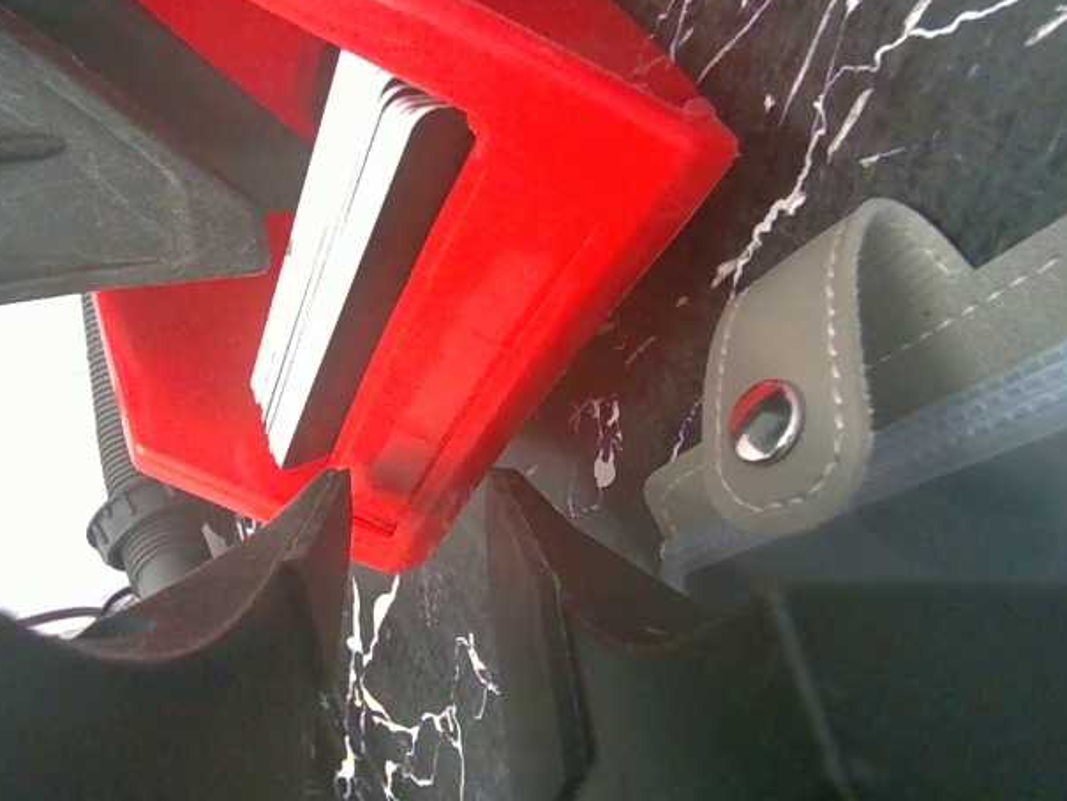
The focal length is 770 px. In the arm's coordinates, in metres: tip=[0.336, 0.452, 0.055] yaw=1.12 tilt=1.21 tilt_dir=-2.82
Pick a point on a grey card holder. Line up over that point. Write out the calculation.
Grey card holder: pixel (895, 334)
Spot straight below the gripper: (416, 483)
Error right in the picture ≈ 0.072 m
Error up in the picture ≈ 0.032 m
Picture right, in the arm's axes = (cos(yaw), sin(yaw)) = (cos(1.12), sin(1.12)) = (0.436, 0.900)
Picture up, in the arm's axes = (-sin(yaw), cos(yaw)) = (-0.900, 0.436)
Move = error right × picture right + error up × picture up = 0.072 × (0.436, 0.900) + 0.032 × (-0.900, 0.436) = (0.003, 0.079) m
Target = tip + move = (0.336, 0.452) + (0.003, 0.079) = (0.339, 0.531) m
Length of the move = √(0.003² + 0.079²) = 0.079 m
Lined up already (within 0.02 m)? 0.079 ≥ 0.02, so no
